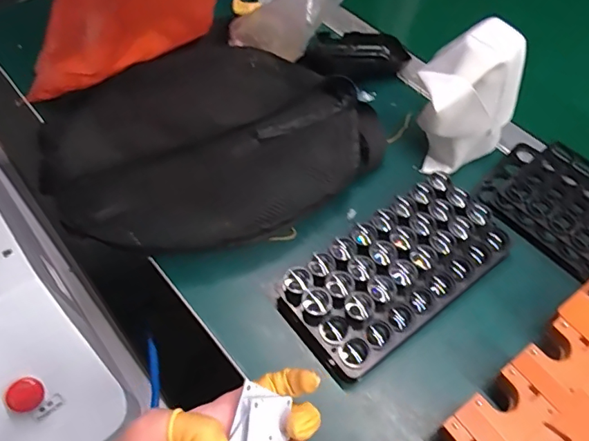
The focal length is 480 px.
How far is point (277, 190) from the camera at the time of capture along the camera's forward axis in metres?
0.45

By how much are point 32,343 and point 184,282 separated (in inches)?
6.04

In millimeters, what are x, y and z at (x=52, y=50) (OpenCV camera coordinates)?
(-222, -157, 459)

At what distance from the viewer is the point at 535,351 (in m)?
0.35

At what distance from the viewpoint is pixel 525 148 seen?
500mm

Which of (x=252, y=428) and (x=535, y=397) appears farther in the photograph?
(x=535, y=397)

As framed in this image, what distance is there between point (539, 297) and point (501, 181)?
12.2cm

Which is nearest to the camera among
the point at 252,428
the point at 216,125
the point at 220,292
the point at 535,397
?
the point at 252,428

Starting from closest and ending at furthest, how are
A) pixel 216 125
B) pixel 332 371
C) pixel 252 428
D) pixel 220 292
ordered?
pixel 252 428
pixel 332 371
pixel 220 292
pixel 216 125

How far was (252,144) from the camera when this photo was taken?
1.517 feet

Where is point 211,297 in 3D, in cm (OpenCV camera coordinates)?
(-7.3, 6.8, 42.6)

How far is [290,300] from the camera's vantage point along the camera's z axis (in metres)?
0.39

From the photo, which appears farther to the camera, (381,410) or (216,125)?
(216,125)

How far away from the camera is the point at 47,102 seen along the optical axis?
532 mm

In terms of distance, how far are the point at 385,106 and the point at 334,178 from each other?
0.13 m

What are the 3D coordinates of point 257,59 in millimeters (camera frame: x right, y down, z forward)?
(-38, -166, 505)

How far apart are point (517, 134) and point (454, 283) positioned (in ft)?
0.69

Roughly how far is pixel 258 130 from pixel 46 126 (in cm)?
23.0

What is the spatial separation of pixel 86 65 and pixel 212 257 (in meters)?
0.22

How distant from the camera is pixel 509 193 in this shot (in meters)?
0.46

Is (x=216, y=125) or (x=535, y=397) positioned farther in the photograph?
(x=216, y=125)

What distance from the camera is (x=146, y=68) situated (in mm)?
493

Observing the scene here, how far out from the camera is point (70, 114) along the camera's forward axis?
0.51 metres
